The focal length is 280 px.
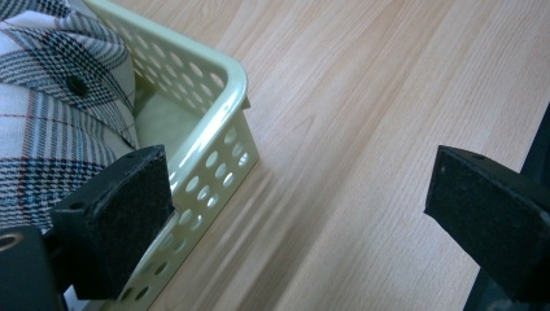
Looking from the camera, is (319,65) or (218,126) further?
(319,65)

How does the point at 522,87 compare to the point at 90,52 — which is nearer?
the point at 90,52

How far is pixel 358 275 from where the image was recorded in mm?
157

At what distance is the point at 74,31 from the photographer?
15.5 centimetres

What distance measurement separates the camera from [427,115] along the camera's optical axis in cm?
19.1

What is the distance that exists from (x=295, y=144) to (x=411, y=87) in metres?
0.094

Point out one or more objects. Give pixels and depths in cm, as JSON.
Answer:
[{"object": "basket", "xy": [213, 128], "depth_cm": 11.2}]

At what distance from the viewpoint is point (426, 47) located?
0.701 feet

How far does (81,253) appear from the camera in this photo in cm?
6.0

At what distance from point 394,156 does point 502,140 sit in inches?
2.63

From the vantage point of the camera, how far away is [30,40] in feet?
0.449

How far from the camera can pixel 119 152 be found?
168 millimetres

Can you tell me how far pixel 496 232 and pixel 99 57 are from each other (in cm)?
20.0

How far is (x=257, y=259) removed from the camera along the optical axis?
0.168 metres

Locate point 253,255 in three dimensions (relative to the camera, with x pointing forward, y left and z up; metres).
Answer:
(0.170, 0.013, -0.061)

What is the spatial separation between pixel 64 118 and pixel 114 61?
0.186 ft

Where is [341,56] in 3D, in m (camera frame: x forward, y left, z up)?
(0.222, -0.053, 0.079)
